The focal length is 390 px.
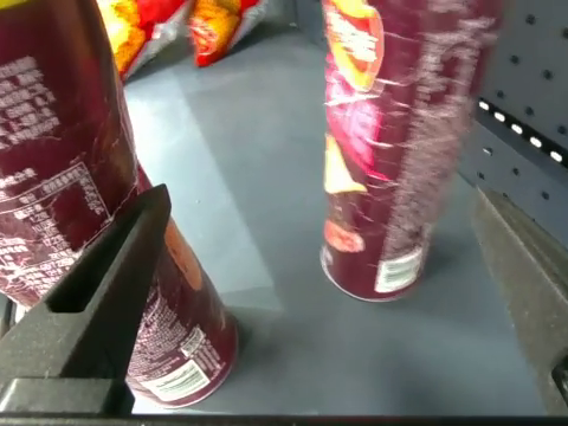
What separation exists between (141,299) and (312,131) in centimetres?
29.9

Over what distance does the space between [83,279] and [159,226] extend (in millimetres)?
32

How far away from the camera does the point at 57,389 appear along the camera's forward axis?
2.45 inches

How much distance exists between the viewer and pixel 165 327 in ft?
0.527

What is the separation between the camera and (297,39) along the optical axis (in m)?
0.493

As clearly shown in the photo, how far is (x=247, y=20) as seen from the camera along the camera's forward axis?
461 mm

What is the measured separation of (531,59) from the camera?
9.52 inches

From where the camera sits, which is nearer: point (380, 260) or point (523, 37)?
point (380, 260)

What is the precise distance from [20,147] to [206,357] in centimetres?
14.7

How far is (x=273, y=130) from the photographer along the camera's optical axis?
0.382m

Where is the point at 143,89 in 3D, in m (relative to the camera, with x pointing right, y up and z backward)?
(-0.164, 0.145, -0.452)

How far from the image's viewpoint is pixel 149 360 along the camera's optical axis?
16.6cm

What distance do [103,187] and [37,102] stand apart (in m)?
0.029

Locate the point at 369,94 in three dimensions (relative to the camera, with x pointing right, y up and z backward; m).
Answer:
(0.029, 0.040, -0.128)

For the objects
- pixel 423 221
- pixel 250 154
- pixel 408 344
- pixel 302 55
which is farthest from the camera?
pixel 302 55

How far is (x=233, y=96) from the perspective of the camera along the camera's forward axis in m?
0.427

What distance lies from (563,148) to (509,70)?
0.214 ft

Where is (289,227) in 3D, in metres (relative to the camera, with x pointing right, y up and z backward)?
(0.004, -0.011, -0.296)

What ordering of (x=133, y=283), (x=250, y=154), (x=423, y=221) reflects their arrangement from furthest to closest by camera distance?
(x=250, y=154) → (x=423, y=221) → (x=133, y=283)

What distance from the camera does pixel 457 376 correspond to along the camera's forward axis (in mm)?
212

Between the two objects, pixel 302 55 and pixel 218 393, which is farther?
pixel 302 55

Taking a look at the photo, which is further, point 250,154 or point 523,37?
point 250,154

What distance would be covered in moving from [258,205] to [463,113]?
202 mm
